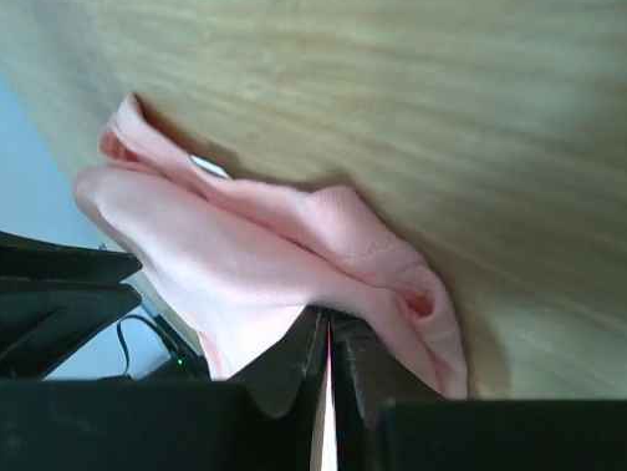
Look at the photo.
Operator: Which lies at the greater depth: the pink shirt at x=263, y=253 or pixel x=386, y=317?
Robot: That would be the pink shirt at x=263, y=253.
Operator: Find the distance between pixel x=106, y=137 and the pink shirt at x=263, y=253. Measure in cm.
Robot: approx 14.5 centimetres
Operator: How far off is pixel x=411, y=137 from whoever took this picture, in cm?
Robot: The camera is 10.3 centimetres from pixel x=411, y=137.
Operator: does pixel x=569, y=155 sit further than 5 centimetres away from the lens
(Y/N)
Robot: Y
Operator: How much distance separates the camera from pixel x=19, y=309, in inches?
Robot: 9.7 inches, roughly.
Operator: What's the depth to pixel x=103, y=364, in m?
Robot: Maybe 0.881 metres.
